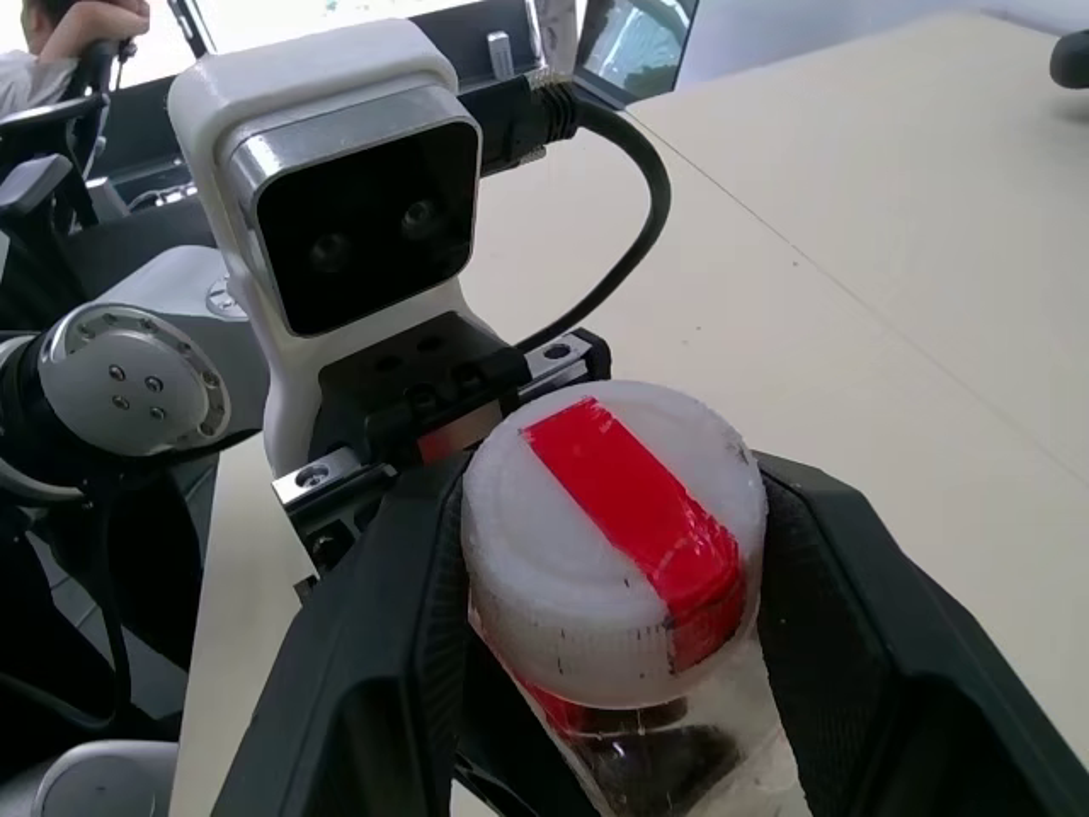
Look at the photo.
Question: I'm about to grab the cap seen at column 611, row 516. How wide is it? A rough figure will do. Write numbers in words.
Answer: Thirty-five millimetres.

Question: Along the viewing direction, how far away is the cap seen at column 611, row 516? A rough figure will do. Write numbers in words.
Answer: Eighty millimetres.

